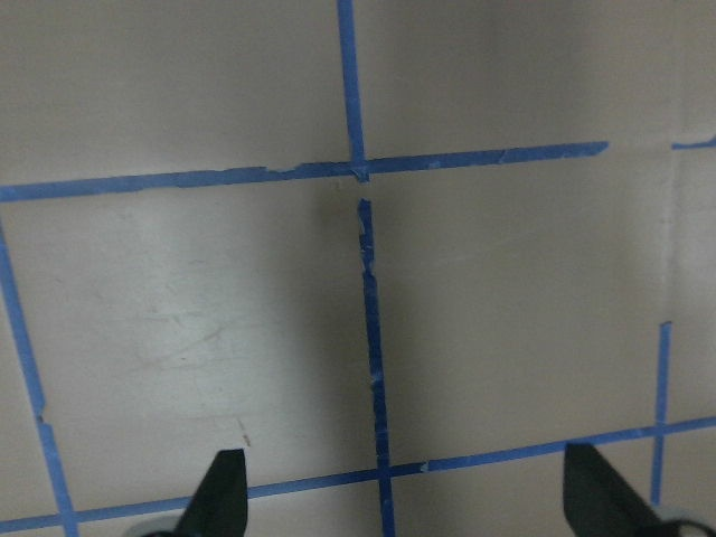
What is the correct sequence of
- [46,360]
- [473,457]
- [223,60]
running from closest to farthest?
[223,60], [46,360], [473,457]

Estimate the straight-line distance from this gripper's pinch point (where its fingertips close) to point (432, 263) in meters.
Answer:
0.235

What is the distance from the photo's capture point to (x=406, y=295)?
0.386 meters

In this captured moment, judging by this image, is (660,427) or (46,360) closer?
(46,360)

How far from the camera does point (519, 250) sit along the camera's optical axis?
0.385 m

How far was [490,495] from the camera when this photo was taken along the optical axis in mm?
423

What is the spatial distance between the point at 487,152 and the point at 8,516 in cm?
45.9

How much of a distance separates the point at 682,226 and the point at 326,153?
0.272m

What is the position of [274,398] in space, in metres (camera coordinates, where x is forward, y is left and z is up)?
(0.397, 0.066, -0.098)

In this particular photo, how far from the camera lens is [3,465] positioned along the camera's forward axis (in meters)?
0.394

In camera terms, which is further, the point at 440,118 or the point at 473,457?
the point at 473,457

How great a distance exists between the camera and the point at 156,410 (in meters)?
0.393

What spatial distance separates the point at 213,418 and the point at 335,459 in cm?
10.0

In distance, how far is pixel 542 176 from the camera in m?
0.375

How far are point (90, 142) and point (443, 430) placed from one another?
33.3 centimetres

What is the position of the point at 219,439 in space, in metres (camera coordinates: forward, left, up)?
(0.400, 0.109, -0.130)

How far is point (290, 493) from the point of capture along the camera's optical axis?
16.24 inches

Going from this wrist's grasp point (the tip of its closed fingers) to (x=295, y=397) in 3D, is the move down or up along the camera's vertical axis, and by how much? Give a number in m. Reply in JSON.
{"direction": "down", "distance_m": 0.040}

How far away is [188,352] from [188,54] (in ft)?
0.687

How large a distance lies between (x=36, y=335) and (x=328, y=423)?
22.4 centimetres

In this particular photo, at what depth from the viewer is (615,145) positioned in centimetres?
37.4

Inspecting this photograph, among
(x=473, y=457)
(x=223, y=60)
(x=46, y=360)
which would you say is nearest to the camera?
(x=223, y=60)

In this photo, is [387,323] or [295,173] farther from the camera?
[387,323]

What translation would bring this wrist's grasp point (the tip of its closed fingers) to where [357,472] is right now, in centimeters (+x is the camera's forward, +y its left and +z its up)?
(25.2, 1.5, -10.3)

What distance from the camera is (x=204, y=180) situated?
360 millimetres

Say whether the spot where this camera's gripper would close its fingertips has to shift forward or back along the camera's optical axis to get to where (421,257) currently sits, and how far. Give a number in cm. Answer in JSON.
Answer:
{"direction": "forward", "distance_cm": 22.1}

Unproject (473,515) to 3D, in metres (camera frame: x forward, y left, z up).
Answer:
(0.426, -0.093, -0.201)
